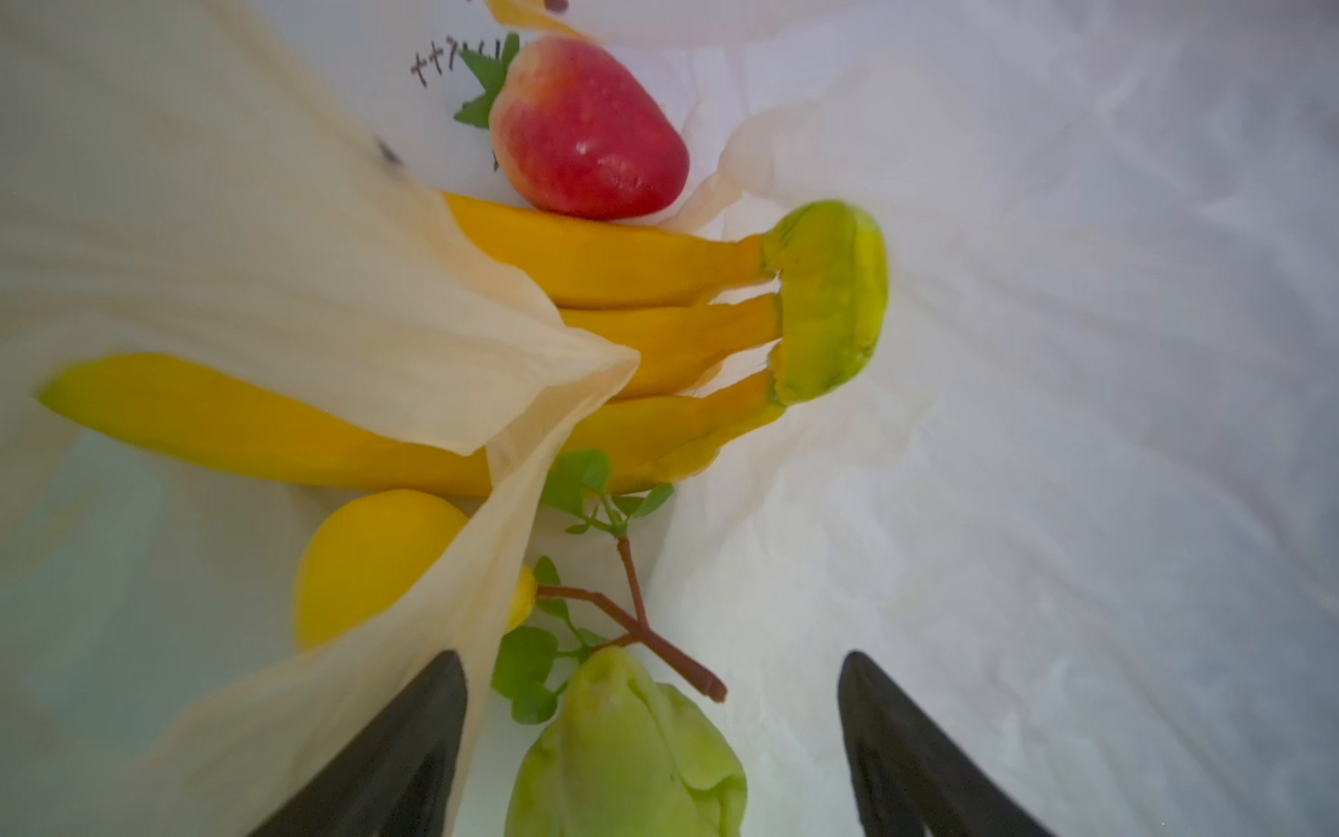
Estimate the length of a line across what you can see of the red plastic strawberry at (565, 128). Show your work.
True size: about 5.8 cm
Endpoints: (508, 177), (630, 74)
Size in the image = sqrt((630 - 508)^2 + (177 - 74)^2) = 160 px
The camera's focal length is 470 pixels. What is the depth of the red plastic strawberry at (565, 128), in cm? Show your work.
Depth = focal length * true size / size in the image = 470 * 5.8 / 160 = 17.0 cm
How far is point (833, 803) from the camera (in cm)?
19.5
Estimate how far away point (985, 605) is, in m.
0.225
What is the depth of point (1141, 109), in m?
0.317
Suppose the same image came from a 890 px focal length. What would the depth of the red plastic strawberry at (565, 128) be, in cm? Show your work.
Depth = focal length * true size / size in the image = 890 * 5.8 / 160 = 32.3 cm
